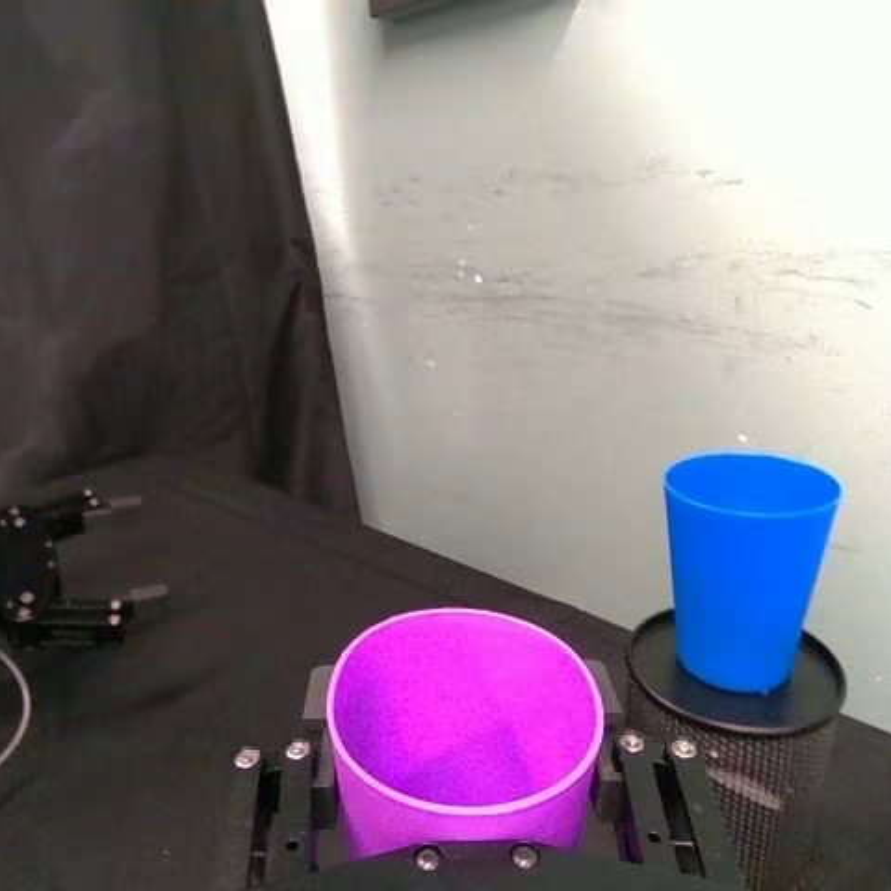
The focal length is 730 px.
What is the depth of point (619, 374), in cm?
78.1
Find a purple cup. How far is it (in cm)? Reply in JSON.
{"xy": [464, 713], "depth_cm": 16.8}
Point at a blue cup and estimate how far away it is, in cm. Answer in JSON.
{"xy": [739, 574], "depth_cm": 26.5}
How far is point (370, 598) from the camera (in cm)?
55.6
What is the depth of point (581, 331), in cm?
79.6
